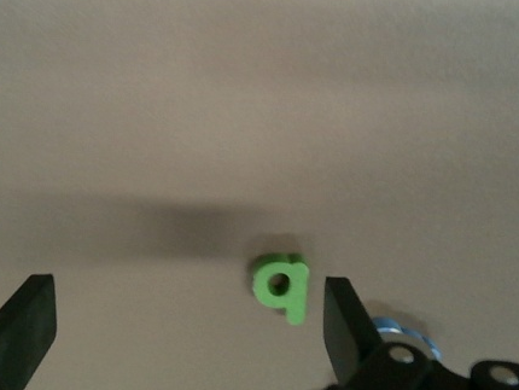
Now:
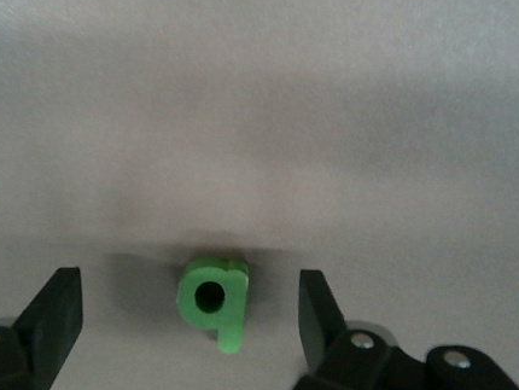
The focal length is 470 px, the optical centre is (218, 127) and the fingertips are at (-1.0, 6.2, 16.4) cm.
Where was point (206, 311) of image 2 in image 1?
[276, 294]
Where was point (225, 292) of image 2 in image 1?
[290, 280]
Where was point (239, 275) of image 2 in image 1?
[301, 266]
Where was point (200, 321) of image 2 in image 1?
[272, 302]
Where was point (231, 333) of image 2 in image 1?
[296, 310]
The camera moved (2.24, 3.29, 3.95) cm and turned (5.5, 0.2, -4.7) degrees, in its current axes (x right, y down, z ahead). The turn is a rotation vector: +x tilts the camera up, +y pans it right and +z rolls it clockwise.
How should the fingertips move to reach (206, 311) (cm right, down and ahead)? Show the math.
Same point in image 1: (276, 294)
Lens distortion: small
With the camera's turn undone = (276, 294) rotated by (-5.5, -0.2, 4.7) degrees = (260, 351)
Parallax in x = 260 - 206 = 54 px
Pixels from centre = 260 - 218 = 42 px
Depth = (focal length * move right - pixels from centre * move ahead) / parallax = (470 * 2.24 - 42 * 3.95) / 54 = (1052.8 - 165.9) / 54 = 886.9 / 54 = 16.4 cm
Right of the camera = (x - centre x) * depth / focal length = (206 - 218) * 16.4 / 470 = -0.4 cm
Down from the camera = (y - centre y) * depth / focal length = (311 - 127) * 16.4 / 470 = 6.4 cm
From the fingertips = (right, down, depth) - fingertips = (-0.4, 6.4, 16.4) - (-1.0, 6.2, 16.4) = (0.6, 0.2, 0.0) cm
Between the fingers? yes
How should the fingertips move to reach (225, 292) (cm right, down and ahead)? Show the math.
Same point in image 1: (290, 280)
Lens distortion: small
With the camera's turn undone = (290, 280) rotated by (-5.5, -0.2, 4.7) degrees = (276, 337)
Parallax in x = 276 - 225 = 51 px
Pixels from centre = 276 - 218 = 58 px
Depth = (focal length * move right - pixels from centre * move ahead) / parallax = (470 * 2.24 - 58 * 3.95) / 51 = (1052.8 - 229.1) / 51 = 823.7 / 51 = 16.2 cm
Right of the camera = (x - centre x) * depth / focal length = (225 - 218) * 16.2 / 470 = 0.2 cm
Down from the camera = (y - centre y) * depth / focal length = (292 - 127) * 16.2 / 470 = 5.7 cm
From the fingertips = (right, down, depth) - fingertips = (0.2, 5.7, 16.2) - (-1.0, 6.2, 16.4) = (1.2, -0.5, -0.2) cm
Between the fingers? yes
